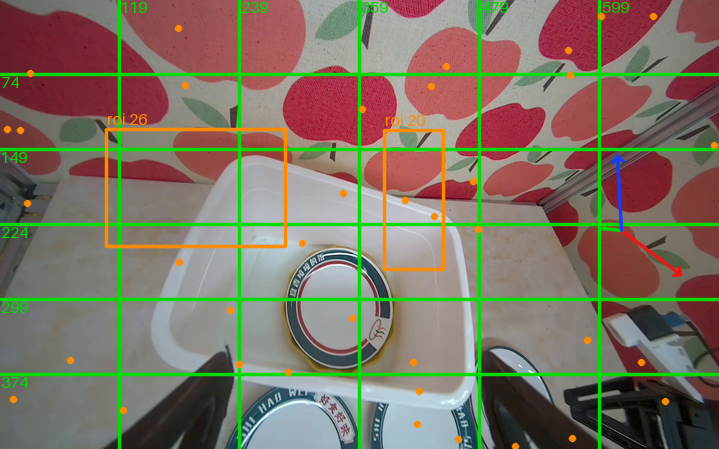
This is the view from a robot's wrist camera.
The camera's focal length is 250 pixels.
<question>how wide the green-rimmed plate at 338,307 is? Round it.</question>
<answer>0.18 m</answer>
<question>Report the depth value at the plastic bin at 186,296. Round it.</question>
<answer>0.25 m</answer>
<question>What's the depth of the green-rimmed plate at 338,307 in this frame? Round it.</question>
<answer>0.42 m</answer>
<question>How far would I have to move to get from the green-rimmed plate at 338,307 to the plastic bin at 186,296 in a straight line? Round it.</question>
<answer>0.23 m</answer>
